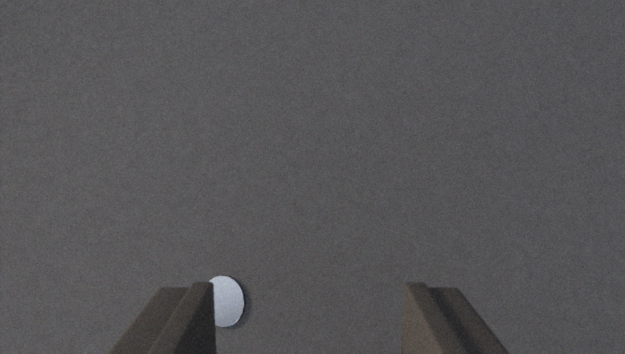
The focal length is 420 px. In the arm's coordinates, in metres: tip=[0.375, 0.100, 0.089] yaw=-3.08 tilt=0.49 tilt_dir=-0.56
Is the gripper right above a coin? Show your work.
Coin: at (228, 300)
Spot straight below the gripper: (362, 294)
Error right in the picture ≈ -0.054 m
Error up in the picture ≈ -0.006 m
Picture right, in the arm's axes = (cos(yaw), sin(yaw)) = (cos(-3.08), sin(-3.08)) = (-0.998, -0.062)
Picture up, in the arm's axes = (-sin(yaw), cos(yaw)) = (0.062, -0.998)
Move = error right × picture right + error up × picture up = -0.054 × (-0.998, -0.062) + (-0.006) × (0.062, -0.998) = (0.054, 0.009) m
New position = tip + move = (0.375, 0.100) + (0.054, 0.009) = (0.429, 0.109) m
Distance to move = √(0.054² + 0.009²) = 0.055 m
Lined up (within 0.02 m)? 0.055 ≥ 0.02, so no
